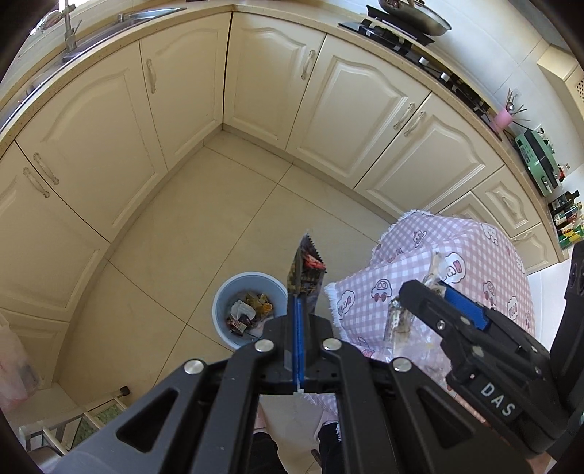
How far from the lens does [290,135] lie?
998 mm

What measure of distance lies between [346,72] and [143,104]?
708 millimetres

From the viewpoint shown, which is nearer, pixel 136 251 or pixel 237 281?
pixel 237 281

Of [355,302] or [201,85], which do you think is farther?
[201,85]

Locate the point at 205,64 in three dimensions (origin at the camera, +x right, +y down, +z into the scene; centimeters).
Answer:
(-35.6, -71.9, 63.2)

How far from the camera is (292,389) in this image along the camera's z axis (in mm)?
68

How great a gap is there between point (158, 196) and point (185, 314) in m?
0.58

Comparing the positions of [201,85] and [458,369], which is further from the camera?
[201,85]

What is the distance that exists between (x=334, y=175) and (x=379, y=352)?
3.071ft

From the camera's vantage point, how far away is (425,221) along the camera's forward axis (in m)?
0.56

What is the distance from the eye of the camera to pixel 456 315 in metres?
0.09

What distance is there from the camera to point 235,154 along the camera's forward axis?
1123 millimetres

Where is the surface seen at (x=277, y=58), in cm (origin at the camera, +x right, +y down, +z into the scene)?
(-6.4, -72.4, 65.6)

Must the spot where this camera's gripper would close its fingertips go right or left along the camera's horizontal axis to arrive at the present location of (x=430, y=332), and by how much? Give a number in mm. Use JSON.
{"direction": "right", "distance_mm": 202}

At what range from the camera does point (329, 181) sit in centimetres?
116.4

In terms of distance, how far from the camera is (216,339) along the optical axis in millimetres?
790

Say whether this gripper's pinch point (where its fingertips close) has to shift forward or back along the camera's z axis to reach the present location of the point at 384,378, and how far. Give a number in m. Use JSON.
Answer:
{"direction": "back", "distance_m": 0.065}

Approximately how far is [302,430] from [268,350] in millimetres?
998

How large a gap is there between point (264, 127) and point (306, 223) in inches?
20.99

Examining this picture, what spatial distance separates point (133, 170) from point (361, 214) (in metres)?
1.11

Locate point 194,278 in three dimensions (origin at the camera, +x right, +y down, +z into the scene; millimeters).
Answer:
(-412, 143, 857)

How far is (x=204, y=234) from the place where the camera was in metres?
0.93

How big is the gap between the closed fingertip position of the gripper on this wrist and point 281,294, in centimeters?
57.8

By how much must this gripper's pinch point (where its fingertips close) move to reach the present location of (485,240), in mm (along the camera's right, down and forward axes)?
(419, -41, 228)

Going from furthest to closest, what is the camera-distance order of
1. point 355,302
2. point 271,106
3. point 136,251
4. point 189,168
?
point 189,168 > point 271,106 > point 136,251 > point 355,302

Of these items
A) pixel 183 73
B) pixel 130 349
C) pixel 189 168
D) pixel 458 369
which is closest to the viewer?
pixel 458 369

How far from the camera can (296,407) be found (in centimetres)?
75.4
